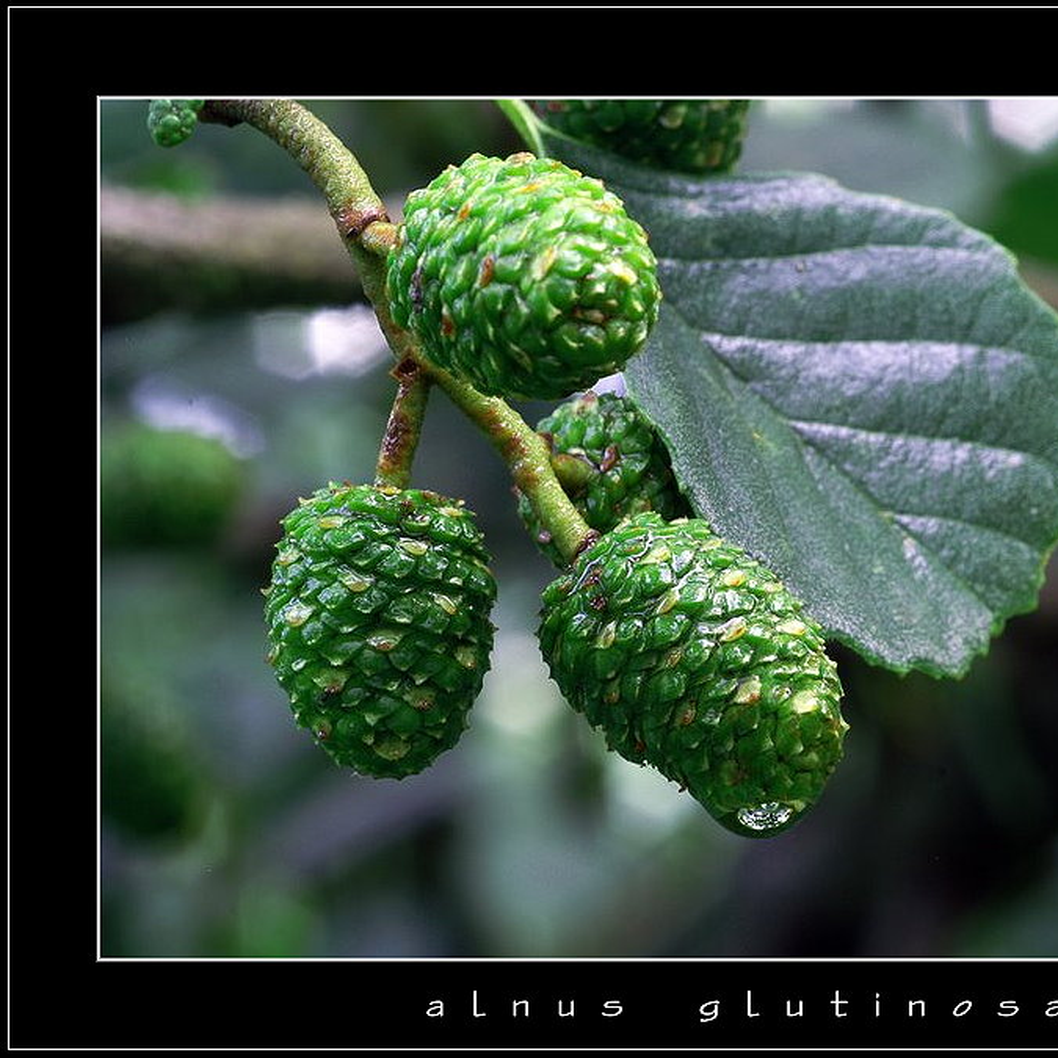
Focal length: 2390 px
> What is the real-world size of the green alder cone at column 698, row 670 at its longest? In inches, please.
Roughly 0.7 in.
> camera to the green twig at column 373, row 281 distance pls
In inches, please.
Looks like 5.1 in.
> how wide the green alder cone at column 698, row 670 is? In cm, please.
1.3 cm, roughly.
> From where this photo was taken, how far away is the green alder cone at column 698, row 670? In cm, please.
Roughly 12.8 cm.
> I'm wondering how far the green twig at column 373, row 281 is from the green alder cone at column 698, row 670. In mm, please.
Around 27 mm.
